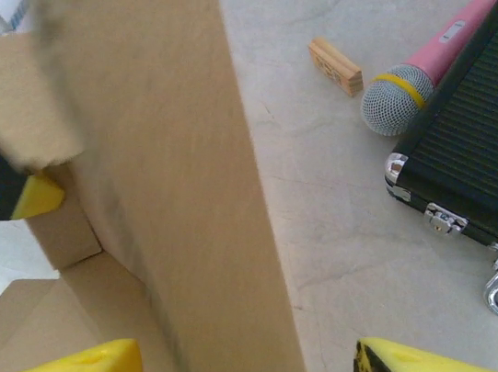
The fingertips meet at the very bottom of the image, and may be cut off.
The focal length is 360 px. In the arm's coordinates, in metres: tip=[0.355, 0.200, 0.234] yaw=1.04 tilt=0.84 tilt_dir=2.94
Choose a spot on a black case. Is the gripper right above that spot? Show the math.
Black case: pixel (484, 139)
Where the gripper would land: (338, 346)
Error right in the image ~ 0.109 m
Error up in the image ~ 0.124 m
Image right, in the arm's axes = (cos(yaw), sin(yaw)) = (cos(1.04), sin(1.04)) = (0.506, 0.862)
Image up, in the arm's axes = (-sin(yaw), cos(yaw)) = (-0.862, 0.506)
Move = error right * image right + error up * image up = 0.109 * (0.506, 0.862) + 0.124 * (-0.862, 0.506) = (-0.052, 0.157) m
Goal = tip + move = (0.355, 0.200) + (-0.052, 0.157) = (0.303, 0.357) m
Distance to move = sqrt((-0.052)**2 + 0.157**2) = 0.165 m
Lined up (within 0.02 m)? 0.165 >= 0.02, so no
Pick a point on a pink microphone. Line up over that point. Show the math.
Pink microphone: pixel (415, 87)
Where the gripper would land: (338, 346)
Error right in the image ~ 0.080 m
Error up in the image ~ 0.186 m
Image right, in the arm's axes = (cos(yaw), sin(yaw)) = (cos(1.04), sin(1.04)) = (0.506, 0.862)
Image up, in the arm's axes = (-sin(yaw), cos(yaw)) = (-0.862, 0.506)
Move = error right * image right + error up * image up = 0.080 * (0.506, 0.862) + 0.186 * (-0.862, 0.506) = (-0.120, 0.163) m
Goal = tip + move = (0.355, 0.200) + (-0.120, 0.163) = (0.235, 0.363) m
Distance to move = sqrt((-0.120)**2 + 0.163**2) = 0.202 m
Lined up already (within 0.02 m)? 0.202 >= 0.02, so no
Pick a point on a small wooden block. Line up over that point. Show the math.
Small wooden block: pixel (335, 66)
Where the gripper would land: (338, 346)
Error right in the image ~ 0.023 m
Error up in the image ~ 0.239 m
Image right, in the arm's axes = (cos(yaw), sin(yaw)) = (cos(1.04), sin(1.04)) = (0.506, 0.862)
Image up, in the arm's axes = (-sin(yaw), cos(yaw)) = (-0.862, 0.506)
Move = error right * image right + error up * image up = 0.023 * (0.506, 0.862) + 0.239 * (-0.862, 0.506) = (-0.194, 0.141) m
Goal = tip + move = (0.355, 0.200) + (-0.194, 0.141) = (0.161, 0.341) m
Distance to move = sqrt((-0.194)**2 + 0.141**2) = 0.240 m
Lined up already (within 0.02 m)? 0.240 >= 0.02, so no
